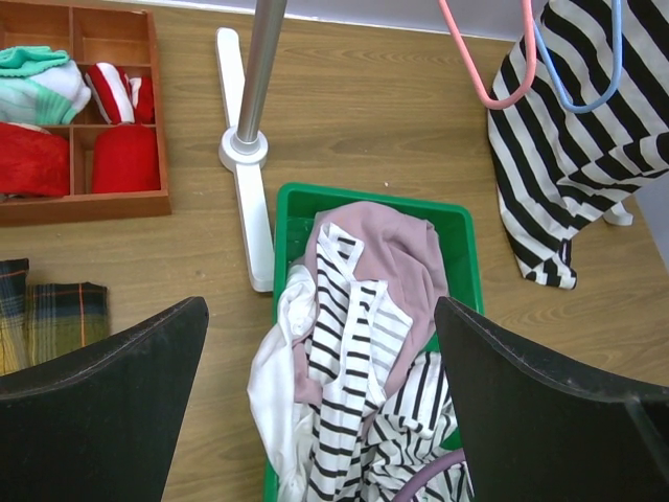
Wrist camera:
> Name the horizontal direction in the image that the pink garment at [402, 253] should be moved to align with the gripper.
left
> Which lateral direction decreases the gripper's distance from the green bin at [300, 201]?
left
> Is the gripper's fingertip position short of the pink garment at [402, 253] after moving 110 mm forward?
Yes.
> Determine whether a 190 mm forward translation of the gripper leaves the fingertips short of the point level with the green bin at [300, 201].
Yes.
